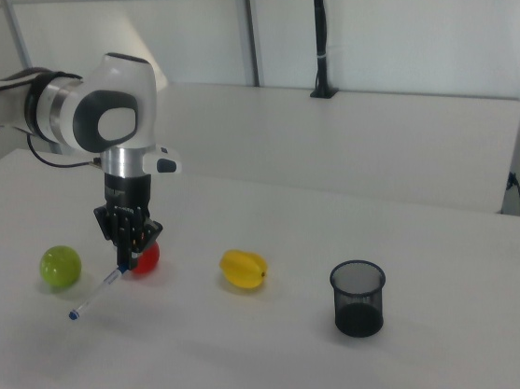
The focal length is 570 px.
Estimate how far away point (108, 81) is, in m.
0.806
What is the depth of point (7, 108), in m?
0.791
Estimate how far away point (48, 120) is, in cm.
79.5
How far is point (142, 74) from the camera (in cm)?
84.2
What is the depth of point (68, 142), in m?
0.802
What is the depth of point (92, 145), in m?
0.797
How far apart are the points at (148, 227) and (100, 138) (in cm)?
19.4
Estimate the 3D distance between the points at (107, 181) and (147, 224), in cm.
9.5
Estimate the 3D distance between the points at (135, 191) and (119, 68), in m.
0.198
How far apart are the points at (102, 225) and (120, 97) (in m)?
0.269
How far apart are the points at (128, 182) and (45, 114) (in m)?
0.169
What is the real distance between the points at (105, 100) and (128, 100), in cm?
4.4
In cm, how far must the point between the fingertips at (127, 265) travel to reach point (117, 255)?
2.7
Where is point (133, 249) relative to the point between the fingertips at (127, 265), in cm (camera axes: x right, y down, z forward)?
1.7, -3.1, -3.7
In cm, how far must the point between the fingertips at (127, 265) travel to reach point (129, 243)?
5.5
